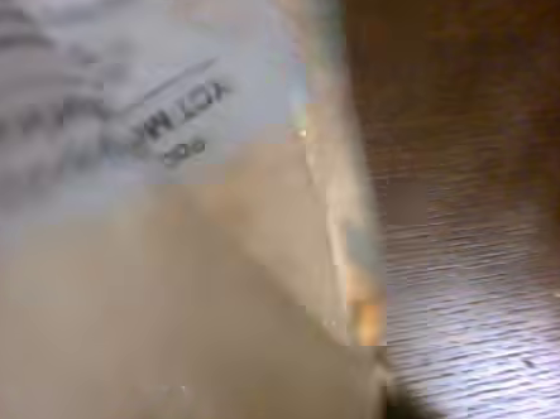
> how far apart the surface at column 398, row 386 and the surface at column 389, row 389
about 0.3 cm
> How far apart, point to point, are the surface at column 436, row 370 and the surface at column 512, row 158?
about 6.2 cm
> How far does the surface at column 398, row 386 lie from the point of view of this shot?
about 11.4 cm
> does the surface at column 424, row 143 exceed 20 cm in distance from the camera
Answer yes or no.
no
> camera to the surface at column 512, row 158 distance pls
about 11.2 cm
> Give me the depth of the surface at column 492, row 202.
about 11.2 cm
